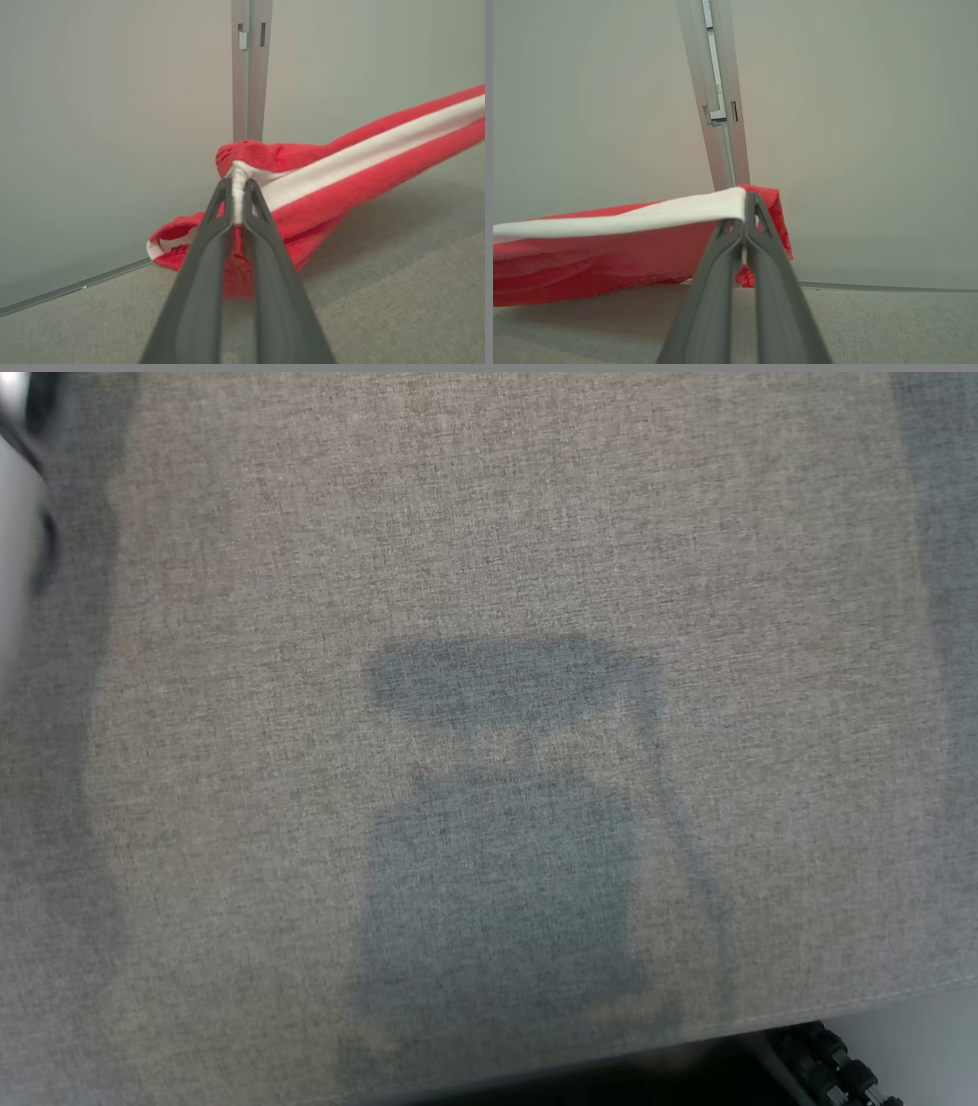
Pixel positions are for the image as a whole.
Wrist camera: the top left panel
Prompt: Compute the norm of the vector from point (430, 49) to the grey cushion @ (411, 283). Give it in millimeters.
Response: 669 mm

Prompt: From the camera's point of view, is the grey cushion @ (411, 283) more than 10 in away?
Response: nope

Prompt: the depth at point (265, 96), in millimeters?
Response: 468 mm

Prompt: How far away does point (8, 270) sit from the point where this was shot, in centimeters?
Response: 41.0 cm

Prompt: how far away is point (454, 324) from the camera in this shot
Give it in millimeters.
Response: 142 mm

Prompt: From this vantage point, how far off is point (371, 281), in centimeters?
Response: 16.5 cm

